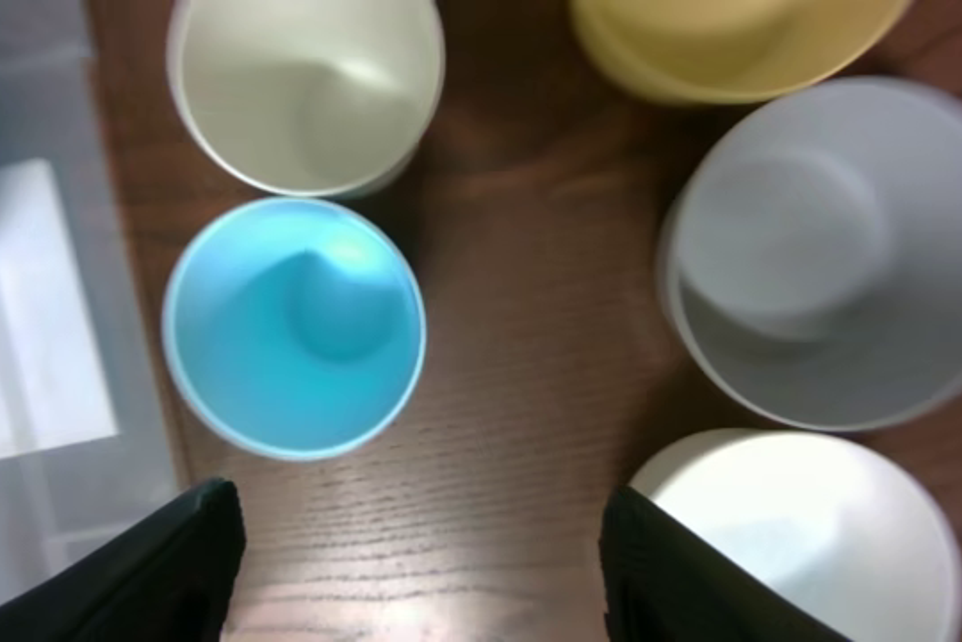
Moving the blue bowl located at [294, 318] over to the yellow cup located at [749, 50] requires a horizontal shift in the frame to the right.
The vertical direction in the picture that takes the yellow cup located at [749, 50] to the blue bowl located at [294, 318] is down.
